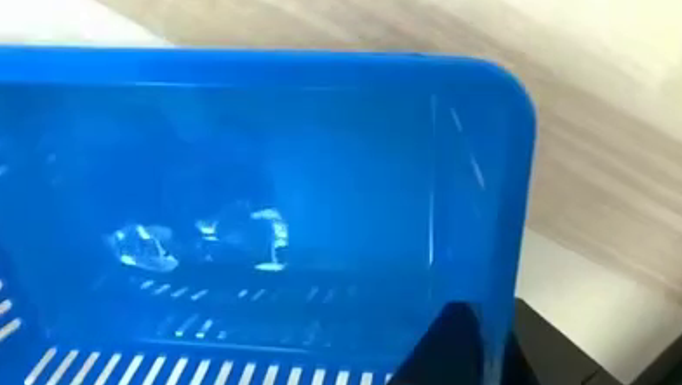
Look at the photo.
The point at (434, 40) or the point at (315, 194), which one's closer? the point at (434, 40)
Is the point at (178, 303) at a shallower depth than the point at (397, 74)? no
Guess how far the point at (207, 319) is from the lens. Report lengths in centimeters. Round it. about 18cm
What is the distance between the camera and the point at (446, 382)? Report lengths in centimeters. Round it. about 7cm
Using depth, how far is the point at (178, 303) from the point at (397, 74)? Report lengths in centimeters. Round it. about 13cm
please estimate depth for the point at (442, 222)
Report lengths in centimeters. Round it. about 15cm
